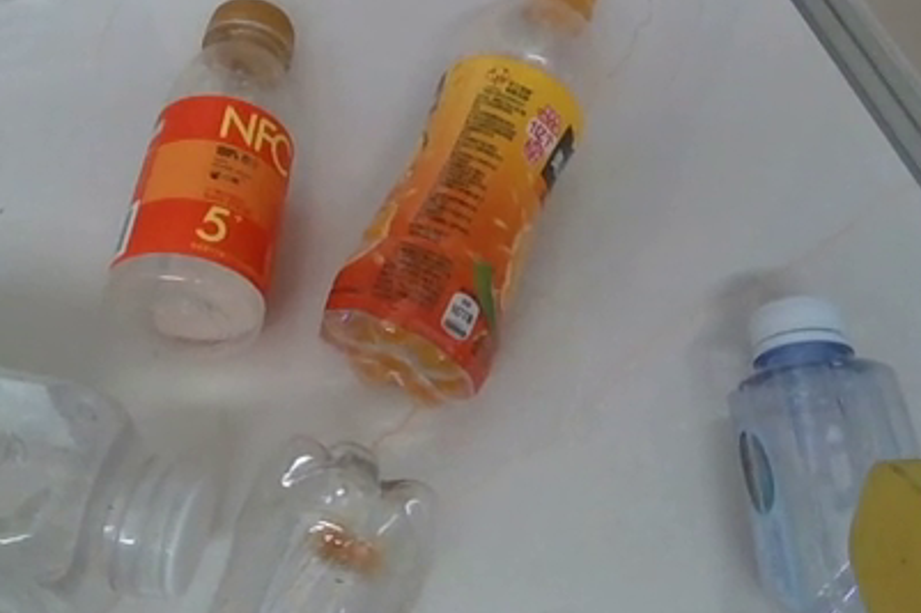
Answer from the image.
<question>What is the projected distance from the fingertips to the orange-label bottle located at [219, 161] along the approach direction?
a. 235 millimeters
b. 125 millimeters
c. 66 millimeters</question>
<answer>a</answer>
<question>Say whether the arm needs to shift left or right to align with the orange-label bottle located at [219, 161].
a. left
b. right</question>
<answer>a</answer>
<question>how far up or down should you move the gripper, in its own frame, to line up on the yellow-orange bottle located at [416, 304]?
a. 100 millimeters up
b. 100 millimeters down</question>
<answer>b</answer>
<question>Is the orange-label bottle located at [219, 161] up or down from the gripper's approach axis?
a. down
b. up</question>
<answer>a</answer>
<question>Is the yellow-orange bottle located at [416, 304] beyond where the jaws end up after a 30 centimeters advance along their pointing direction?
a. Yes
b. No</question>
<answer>b</answer>
